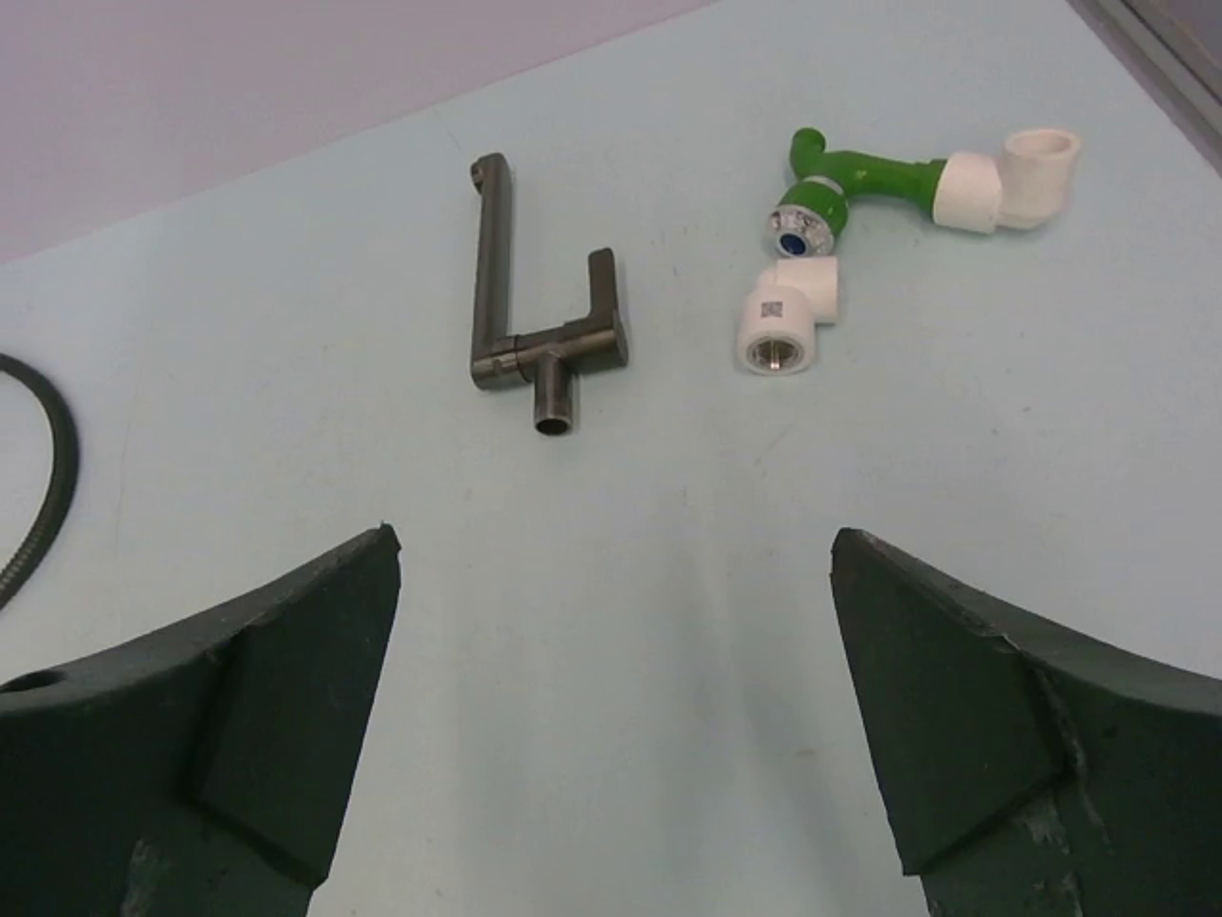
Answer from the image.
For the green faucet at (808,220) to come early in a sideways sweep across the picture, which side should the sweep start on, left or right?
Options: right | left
right
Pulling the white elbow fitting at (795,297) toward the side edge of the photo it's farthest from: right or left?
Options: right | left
left
